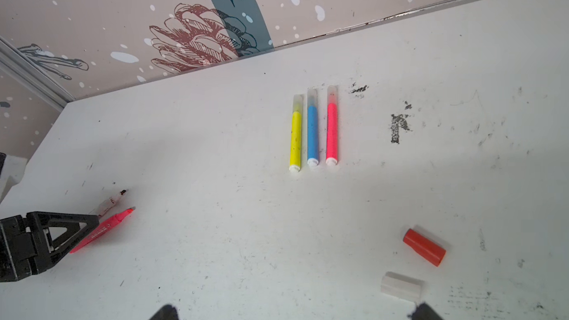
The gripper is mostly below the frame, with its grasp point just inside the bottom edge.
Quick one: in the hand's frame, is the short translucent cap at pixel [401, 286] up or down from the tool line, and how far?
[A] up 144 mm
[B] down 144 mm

[B]

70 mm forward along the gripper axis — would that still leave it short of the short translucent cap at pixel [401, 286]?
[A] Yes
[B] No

[A]

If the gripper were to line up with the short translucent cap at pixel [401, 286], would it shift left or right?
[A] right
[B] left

[A]

